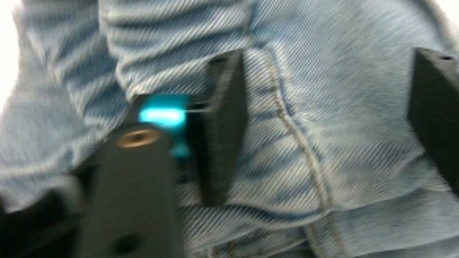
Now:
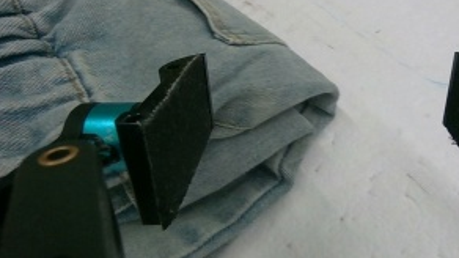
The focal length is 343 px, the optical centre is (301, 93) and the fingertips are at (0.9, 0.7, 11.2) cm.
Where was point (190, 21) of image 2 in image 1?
[416, 28]
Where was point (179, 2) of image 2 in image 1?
out of view
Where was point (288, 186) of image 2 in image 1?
out of view
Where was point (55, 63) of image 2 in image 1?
[262, 63]
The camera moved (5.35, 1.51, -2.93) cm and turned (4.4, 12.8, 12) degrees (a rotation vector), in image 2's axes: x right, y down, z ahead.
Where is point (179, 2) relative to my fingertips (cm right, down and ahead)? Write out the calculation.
Match in image 1: out of view, so can't triangulate
Depth ≈ 16.9 cm
Right of the camera = (x - centre x) · depth / focal length = (179 - 301) · 16.9 / 343 = -6.0 cm
Down from the camera = (y - centre y) · depth / focal length = (2 - 93) · 16.9 / 343 = -4.5 cm
From the fingertips = (right, down, depth) - fingertips = (-6.0, -4.5, 16.9) - (0.9, 0.7, 11.2) = (-6.9, -5.2, 5.7) cm
Between the fingers? no
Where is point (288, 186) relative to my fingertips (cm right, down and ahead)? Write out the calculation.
Match in image 1: out of view, so can't triangulate
Depth ≈ 16.3 cm
Right of the camera = (x - centre x) · depth / focal length = (288 - 301) · 16.3 / 343 = -0.6 cm
Down from the camera = (y - centre y) · depth / focal length = (186 - 93) · 16.3 / 343 = 4.4 cm
From the fingertips = (right, down, depth) - fingertips = (-0.6, 4.4, 16.3) - (0.9, 0.7, 11.2) = (-1.5, 3.7, 5.1) cm
Between the fingers? no
